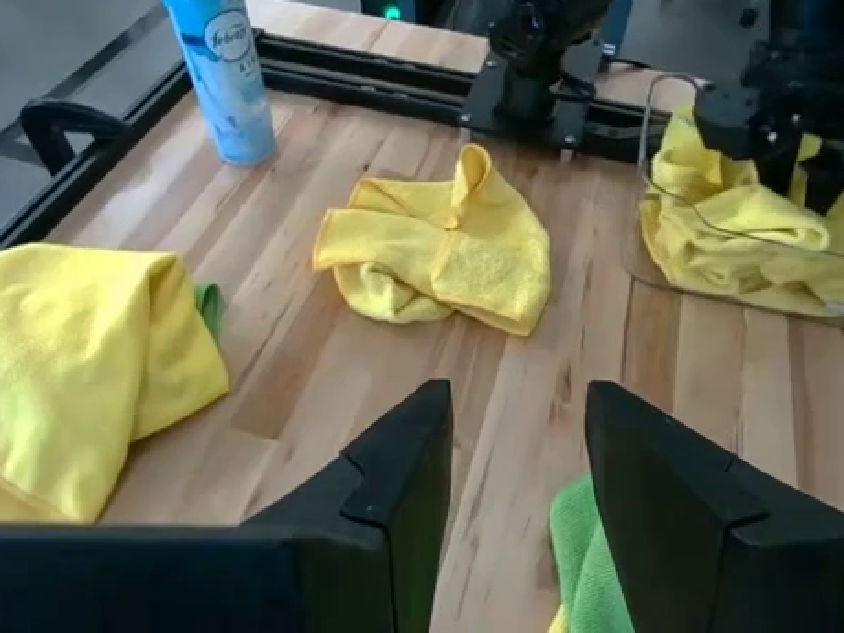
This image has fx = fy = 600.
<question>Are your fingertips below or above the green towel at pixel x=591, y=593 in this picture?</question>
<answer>above</answer>
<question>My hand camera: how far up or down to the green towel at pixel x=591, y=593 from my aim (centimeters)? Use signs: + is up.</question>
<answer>-20.3</answer>
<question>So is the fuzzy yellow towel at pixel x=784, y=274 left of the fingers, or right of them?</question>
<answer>right</answer>
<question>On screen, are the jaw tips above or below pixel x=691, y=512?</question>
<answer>above</answer>
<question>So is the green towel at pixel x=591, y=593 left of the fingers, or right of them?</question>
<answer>right</answer>
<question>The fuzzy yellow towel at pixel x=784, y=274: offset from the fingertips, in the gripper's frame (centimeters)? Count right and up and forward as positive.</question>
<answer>(23.8, -8.1, 35.8)</answer>
